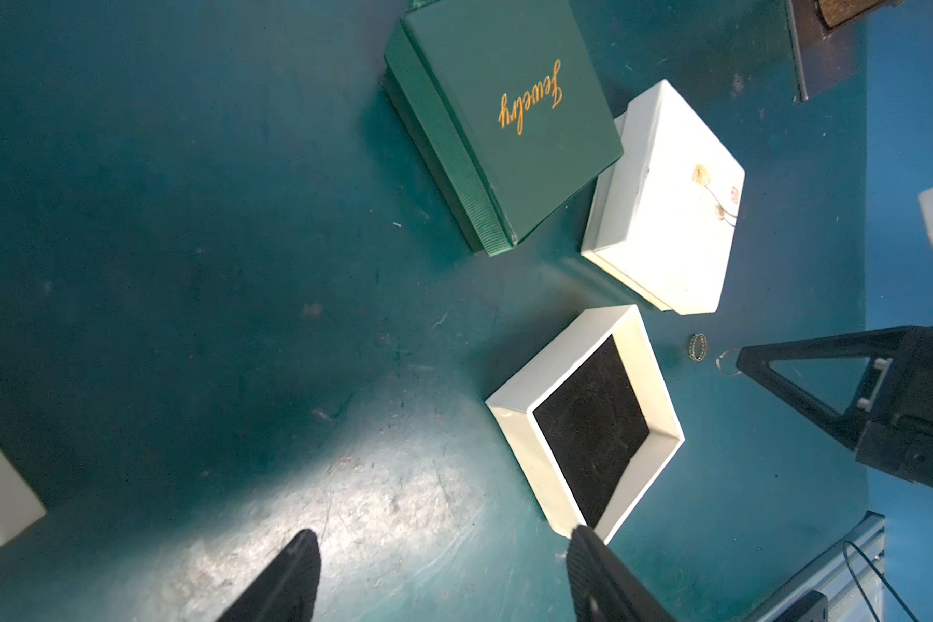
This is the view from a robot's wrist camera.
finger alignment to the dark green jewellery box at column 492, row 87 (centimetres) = right 1.9 and up 10.6
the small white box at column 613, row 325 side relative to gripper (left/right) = right
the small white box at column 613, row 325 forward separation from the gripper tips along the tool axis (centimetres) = 9.5
